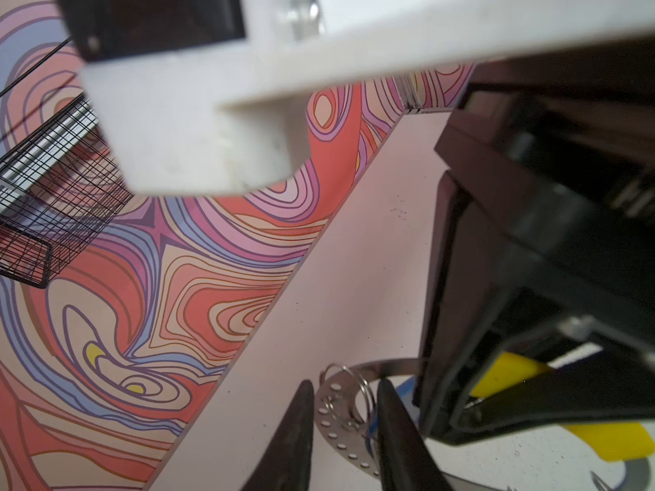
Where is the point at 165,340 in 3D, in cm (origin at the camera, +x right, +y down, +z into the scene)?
(-32.3, 17.8, 57.8)

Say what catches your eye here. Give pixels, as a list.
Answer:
- keyring (371, 403)

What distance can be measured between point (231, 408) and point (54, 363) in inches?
11.75

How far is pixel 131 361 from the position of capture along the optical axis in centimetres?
55.0

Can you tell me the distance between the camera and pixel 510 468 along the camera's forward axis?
306 mm

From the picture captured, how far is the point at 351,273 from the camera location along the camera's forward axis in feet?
1.927

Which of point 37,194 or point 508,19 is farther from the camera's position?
point 37,194

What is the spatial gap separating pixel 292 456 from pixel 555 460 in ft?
1.261

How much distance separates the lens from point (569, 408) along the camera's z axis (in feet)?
0.220

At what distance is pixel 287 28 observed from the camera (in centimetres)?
3.8

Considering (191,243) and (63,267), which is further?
(191,243)

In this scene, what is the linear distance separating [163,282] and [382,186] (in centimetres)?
51.3

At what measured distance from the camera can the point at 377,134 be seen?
2.595ft

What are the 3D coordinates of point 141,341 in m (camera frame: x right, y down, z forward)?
(-0.352, 0.170, 0.551)

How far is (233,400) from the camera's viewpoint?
583 mm

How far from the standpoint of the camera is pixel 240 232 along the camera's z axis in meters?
0.620

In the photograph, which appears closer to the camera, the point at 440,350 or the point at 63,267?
the point at 440,350

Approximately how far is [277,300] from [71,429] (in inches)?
16.13
